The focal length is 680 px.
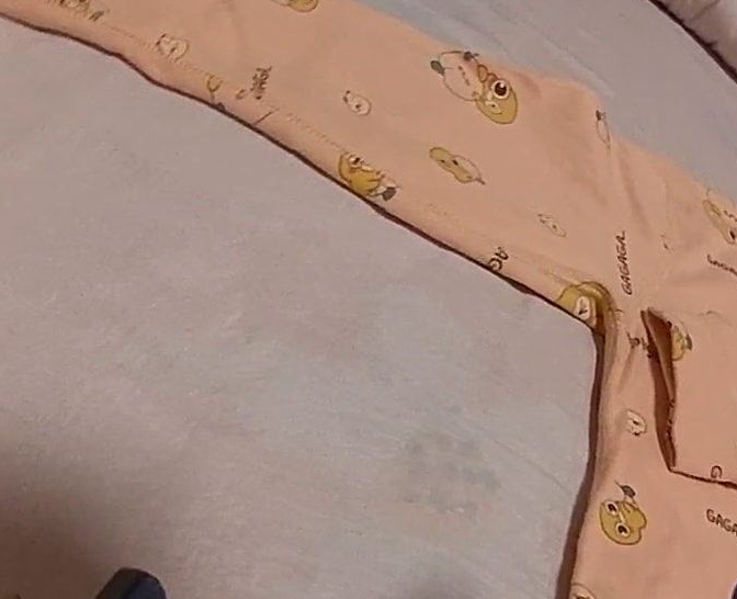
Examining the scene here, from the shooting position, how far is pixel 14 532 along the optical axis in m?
0.132

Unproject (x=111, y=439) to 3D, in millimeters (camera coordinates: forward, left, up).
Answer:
(155, 64, -32)

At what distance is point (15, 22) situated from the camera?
0.211 m

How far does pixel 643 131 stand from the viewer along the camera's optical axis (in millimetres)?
367

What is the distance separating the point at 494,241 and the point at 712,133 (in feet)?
0.920

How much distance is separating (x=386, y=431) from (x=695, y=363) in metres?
0.139

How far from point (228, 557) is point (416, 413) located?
7.2 centimetres

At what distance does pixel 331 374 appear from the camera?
192 mm

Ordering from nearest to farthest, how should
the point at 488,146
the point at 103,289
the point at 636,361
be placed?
1. the point at 103,289
2. the point at 636,361
3. the point at 488,146

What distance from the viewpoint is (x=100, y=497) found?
0.478 feet

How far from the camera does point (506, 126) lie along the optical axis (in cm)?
29.6

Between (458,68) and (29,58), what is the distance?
0.192 metres

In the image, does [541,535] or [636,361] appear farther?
[636,361]

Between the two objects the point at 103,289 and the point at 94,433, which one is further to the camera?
the point at 103,289

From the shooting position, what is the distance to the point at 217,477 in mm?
161

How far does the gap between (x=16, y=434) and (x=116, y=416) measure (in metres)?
0.026

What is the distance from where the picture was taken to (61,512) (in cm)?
14.0

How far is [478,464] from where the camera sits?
0.644 feet

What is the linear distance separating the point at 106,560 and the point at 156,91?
0.510 ft

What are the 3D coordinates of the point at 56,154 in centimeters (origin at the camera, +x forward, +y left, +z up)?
(19.1, 9.7, 4.7)

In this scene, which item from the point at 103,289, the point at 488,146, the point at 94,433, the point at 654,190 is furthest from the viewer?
the point at 654,190

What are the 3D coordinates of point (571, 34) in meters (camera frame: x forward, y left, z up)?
(0.397, -0.125, 0.174)

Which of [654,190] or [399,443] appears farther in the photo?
[654,190]
